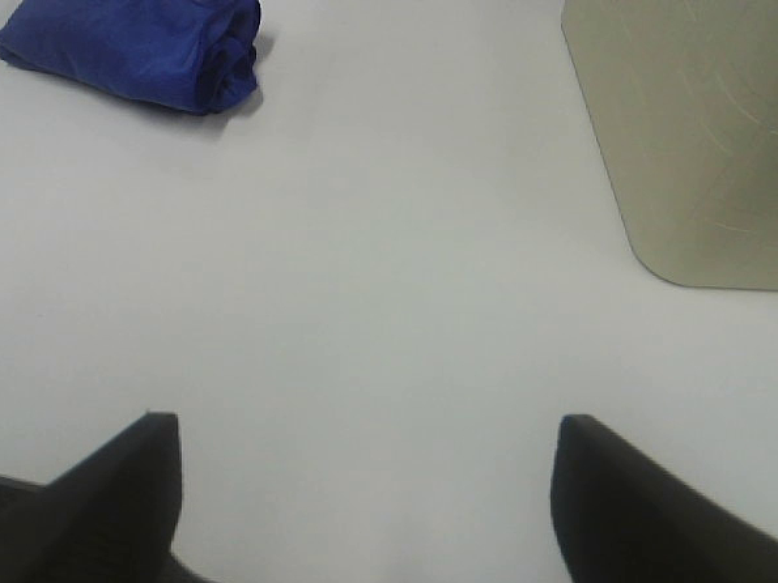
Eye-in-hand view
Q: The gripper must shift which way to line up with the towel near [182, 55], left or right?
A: left
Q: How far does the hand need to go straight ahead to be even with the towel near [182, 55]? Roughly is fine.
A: 37 cm
